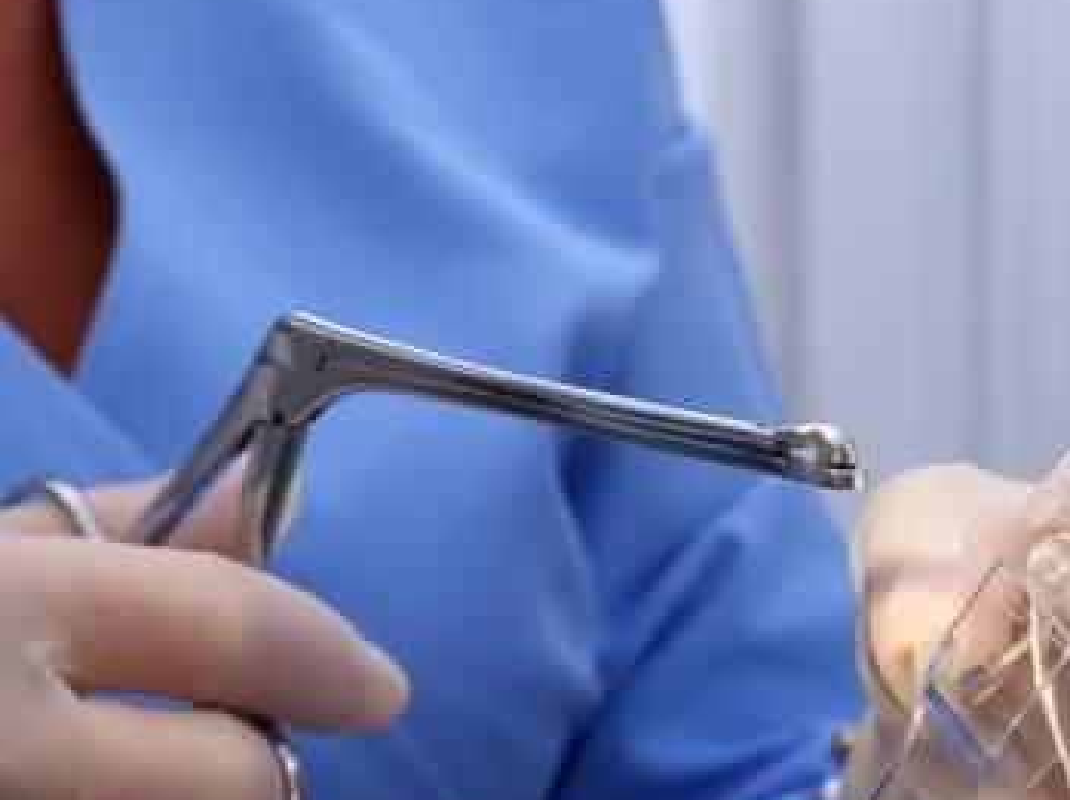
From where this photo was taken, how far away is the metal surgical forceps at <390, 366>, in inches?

38.4

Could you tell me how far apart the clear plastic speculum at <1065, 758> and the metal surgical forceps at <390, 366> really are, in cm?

16.0

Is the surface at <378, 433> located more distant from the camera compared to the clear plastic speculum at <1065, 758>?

yes

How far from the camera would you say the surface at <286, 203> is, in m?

1.257

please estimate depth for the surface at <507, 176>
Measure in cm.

131.4

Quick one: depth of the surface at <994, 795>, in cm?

102.1

